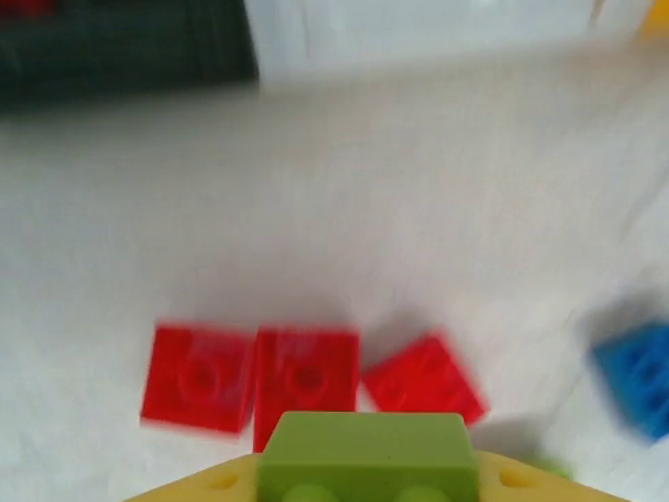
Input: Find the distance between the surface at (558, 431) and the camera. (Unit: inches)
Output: 7.2in.
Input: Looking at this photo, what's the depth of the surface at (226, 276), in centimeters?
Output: 19.3cm.
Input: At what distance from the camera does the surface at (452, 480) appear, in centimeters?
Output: 7.3cm.
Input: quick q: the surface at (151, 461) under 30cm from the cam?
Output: Yes.
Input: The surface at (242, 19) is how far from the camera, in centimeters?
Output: 15.4cm.
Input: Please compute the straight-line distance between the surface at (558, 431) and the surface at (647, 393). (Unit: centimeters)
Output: 3.4cm.
